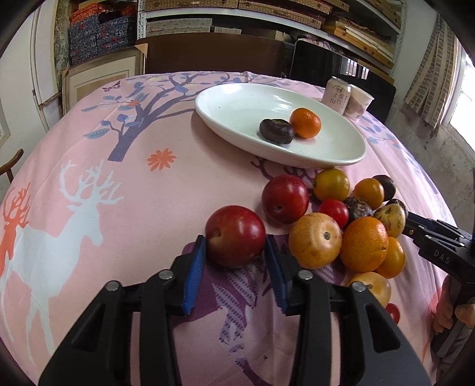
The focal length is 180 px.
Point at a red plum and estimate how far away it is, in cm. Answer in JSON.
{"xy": [235, 236], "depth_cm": 10.5}
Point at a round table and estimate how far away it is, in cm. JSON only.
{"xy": [89, 166], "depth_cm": 16.6}
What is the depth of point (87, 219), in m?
0.126
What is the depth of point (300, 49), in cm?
196.5
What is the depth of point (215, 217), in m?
0.114
